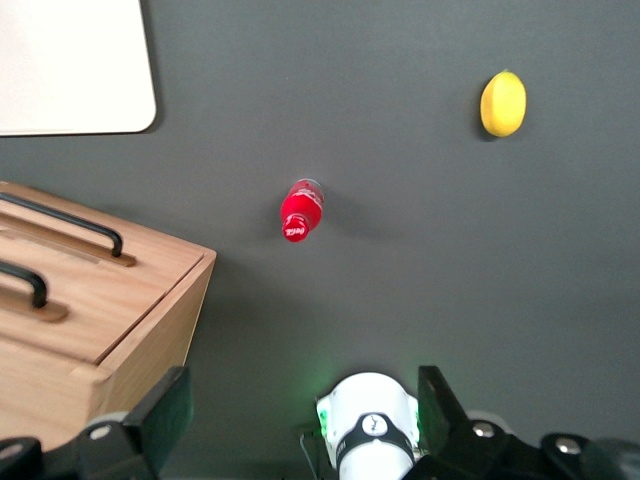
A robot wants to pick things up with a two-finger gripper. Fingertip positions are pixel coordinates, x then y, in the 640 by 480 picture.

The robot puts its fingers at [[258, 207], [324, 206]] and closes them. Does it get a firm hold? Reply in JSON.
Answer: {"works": false, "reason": "slips"}

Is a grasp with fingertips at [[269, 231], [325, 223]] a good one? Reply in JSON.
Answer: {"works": true}

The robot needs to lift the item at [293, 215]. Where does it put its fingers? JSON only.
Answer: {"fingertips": [[276, 211], [320, 222]]}

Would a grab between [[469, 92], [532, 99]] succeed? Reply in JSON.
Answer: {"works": true}

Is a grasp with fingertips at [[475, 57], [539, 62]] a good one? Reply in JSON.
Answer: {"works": false, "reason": "misses"}

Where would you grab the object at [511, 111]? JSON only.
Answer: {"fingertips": [[472, 112], [528, 97]]}

